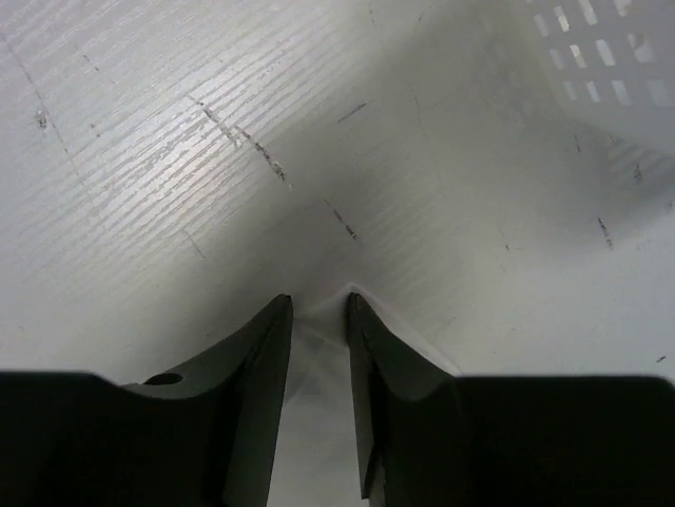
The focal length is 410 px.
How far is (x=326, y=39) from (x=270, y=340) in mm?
95

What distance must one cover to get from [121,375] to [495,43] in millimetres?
174

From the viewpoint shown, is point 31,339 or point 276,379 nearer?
point 276,379

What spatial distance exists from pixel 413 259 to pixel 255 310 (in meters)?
0.060

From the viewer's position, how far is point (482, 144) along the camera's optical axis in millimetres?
146

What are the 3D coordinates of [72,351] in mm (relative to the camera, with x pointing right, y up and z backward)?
(-92, -32, -142)

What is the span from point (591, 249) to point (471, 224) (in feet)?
0.173

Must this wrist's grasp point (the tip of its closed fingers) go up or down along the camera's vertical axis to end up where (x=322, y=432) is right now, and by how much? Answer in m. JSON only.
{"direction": "down", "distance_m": 0.052}

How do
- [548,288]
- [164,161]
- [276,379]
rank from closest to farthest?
1. [276,379]
2. [164,161]
3. [548,288]

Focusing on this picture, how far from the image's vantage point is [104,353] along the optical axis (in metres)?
0.144

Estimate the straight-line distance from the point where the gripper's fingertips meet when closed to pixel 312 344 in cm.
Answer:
1.7

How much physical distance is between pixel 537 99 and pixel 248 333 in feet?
0.414

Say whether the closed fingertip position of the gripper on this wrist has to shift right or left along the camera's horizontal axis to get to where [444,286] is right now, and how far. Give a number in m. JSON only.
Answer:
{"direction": "right", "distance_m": 0.047}

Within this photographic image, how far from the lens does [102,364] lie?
0.476 feet

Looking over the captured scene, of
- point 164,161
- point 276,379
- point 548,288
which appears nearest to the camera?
point 276,379

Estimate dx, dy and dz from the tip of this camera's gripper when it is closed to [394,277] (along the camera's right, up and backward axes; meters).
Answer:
(0.027, 0.010, -0.004)

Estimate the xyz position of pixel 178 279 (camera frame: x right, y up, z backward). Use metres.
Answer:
(-0.055, -0.007, -0.142)

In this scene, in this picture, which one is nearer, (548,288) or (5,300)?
(5,300)

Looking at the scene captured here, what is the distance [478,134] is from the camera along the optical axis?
0.474 feet

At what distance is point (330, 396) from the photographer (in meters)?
0.161

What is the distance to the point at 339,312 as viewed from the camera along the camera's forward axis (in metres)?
0.153

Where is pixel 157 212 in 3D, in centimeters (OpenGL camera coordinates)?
(-5.9, 1.5, -13.5)

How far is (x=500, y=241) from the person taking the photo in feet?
0.511

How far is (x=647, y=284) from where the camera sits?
0.170 meters

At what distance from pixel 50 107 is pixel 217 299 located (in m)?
0.078

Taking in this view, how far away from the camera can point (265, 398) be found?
0.095m
